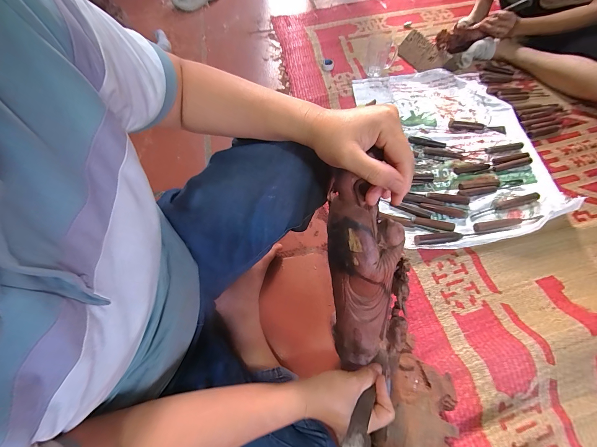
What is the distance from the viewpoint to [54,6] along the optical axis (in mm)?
172

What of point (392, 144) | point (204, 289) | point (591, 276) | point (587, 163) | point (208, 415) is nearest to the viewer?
point (392, 144)

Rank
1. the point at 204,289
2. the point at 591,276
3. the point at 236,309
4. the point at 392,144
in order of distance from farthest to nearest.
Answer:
the point at 591,276
the point at 236,309
the point at 204,289
the point at 392,144

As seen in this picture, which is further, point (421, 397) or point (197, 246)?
point (421, 397)

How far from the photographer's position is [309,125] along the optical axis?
0.269 m

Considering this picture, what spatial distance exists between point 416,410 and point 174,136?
85.5 cm

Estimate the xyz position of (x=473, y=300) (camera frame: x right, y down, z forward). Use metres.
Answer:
(0.389, 0.172, 0.593)

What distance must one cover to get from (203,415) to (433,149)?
0.826 metres

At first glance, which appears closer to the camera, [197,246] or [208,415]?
[208,415]

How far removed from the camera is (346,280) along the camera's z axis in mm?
320

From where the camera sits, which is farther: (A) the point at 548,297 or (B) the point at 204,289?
(A) the point at 548,297

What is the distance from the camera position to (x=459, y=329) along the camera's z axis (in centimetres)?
55.9

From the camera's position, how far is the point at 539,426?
1.574ft

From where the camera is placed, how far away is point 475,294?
0.599 meters

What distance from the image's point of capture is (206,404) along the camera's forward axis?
0.309 meters

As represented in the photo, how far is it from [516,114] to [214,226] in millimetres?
972

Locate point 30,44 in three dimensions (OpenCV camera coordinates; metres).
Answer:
(-0.161, -0.107, 0.161)

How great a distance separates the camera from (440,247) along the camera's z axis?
2.103ft

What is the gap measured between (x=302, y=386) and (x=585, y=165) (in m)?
0.961

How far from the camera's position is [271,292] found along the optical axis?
0.617m

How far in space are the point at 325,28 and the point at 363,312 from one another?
1.224m

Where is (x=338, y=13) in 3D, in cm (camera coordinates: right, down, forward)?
(18.0, -95.0, 120.8)

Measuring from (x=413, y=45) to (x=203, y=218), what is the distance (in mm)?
1016
